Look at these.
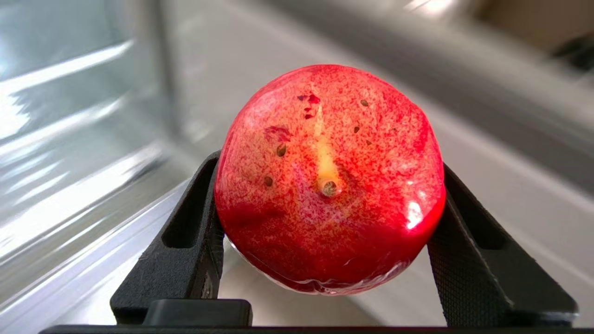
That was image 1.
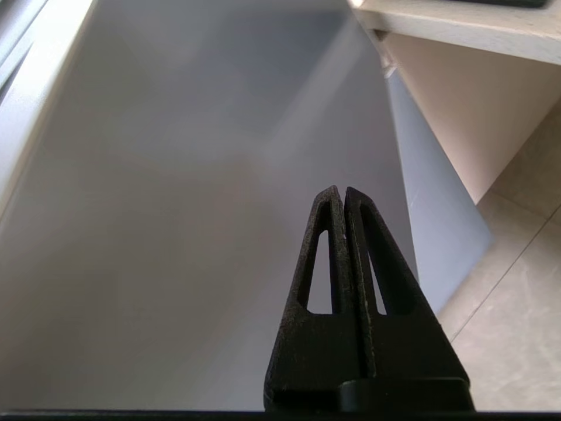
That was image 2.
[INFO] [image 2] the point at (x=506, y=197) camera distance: 115.6 centimeters
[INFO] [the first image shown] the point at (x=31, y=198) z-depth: 43.8 centimeters
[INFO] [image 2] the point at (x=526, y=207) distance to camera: 111.1 centimeters
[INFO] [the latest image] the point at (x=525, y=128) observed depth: 103.1 centimeters
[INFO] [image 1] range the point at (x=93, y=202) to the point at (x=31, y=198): 8.0 centimeters
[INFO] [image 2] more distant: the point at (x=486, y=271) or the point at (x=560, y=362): the point at (x=486, y=271)
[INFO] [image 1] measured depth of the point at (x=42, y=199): 44.7 centimeters
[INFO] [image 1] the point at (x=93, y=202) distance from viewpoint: 50.2 centimeters
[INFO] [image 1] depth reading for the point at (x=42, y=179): 44.7 centimeters
